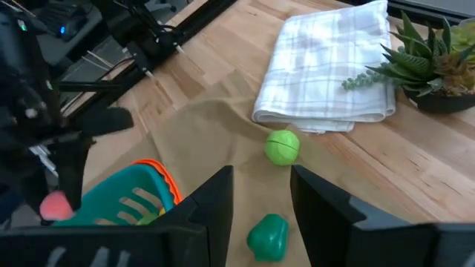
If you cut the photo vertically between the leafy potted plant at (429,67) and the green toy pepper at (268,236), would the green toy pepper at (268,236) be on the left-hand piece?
yes
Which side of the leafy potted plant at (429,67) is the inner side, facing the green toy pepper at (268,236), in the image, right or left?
left
